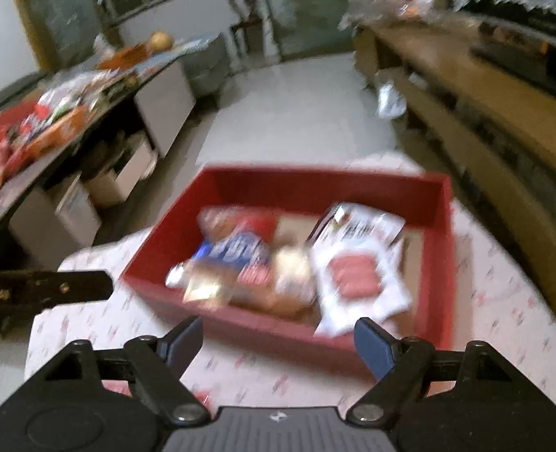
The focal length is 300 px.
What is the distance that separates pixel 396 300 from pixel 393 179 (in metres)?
0.126

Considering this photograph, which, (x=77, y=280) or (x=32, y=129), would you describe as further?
(x=32, y=129)

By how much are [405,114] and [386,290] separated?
704 millimetres

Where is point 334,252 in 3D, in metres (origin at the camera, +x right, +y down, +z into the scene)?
(0.051, 0.024, 0.277)

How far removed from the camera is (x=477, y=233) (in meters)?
0.294

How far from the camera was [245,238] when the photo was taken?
26.1 cm

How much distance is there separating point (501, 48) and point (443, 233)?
0.618 m

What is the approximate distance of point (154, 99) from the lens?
1030 mm

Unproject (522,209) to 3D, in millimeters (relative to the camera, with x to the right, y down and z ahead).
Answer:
(277, -25, 265)

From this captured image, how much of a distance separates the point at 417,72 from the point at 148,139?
878 mm

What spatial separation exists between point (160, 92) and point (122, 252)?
93.4cm

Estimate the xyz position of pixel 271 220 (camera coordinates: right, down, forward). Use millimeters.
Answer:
(-7, -6, 306)

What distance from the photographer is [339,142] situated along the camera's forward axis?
106.7 cm

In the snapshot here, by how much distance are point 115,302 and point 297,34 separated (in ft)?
8.465

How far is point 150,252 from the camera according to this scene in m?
0.297

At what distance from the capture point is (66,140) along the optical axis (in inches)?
22.57

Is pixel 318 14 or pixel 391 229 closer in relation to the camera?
pixel 391 229

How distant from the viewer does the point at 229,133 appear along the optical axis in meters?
1.346

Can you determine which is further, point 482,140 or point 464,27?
point 464,27

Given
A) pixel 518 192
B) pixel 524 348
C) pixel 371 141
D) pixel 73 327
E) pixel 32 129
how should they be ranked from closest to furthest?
pixel 524 348, pixel 518 192, pixel 73 327, pixel 32 129, pixel 371 141

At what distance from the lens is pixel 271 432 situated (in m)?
0.048

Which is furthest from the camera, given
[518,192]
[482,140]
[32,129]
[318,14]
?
[318,14]

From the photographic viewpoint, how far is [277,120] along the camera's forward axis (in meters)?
1.337
